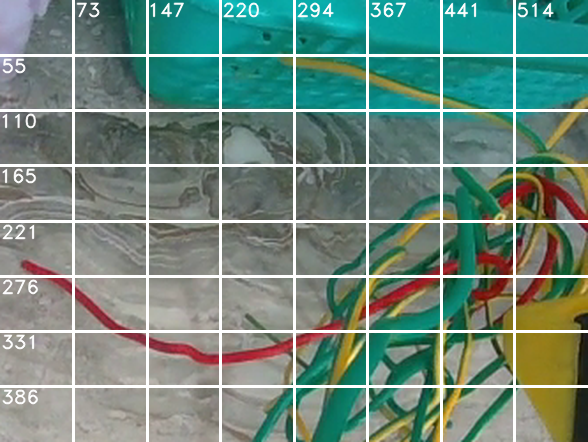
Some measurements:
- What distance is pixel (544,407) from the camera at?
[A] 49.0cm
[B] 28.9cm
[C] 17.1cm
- [C] 17.1cm
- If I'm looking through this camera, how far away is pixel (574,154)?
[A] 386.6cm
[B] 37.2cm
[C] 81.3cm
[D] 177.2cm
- [B] 37.2cm
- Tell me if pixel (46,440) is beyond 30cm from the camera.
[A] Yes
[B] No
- [B] No
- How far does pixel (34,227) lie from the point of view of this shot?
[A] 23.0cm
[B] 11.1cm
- [A] 23.0cm
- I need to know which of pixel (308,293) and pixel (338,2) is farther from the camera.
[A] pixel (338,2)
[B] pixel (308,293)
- [B] pixel (308,293)
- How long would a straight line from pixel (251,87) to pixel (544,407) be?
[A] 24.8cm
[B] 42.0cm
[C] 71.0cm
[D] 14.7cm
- [D] 14.7cm
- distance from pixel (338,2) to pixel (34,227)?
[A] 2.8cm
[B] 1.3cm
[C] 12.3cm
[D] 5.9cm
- [C] 12.3cm
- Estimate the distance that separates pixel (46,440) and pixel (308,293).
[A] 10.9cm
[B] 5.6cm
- [A] 10.9cm
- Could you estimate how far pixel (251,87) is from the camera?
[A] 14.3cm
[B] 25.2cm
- [B] 25.2cm
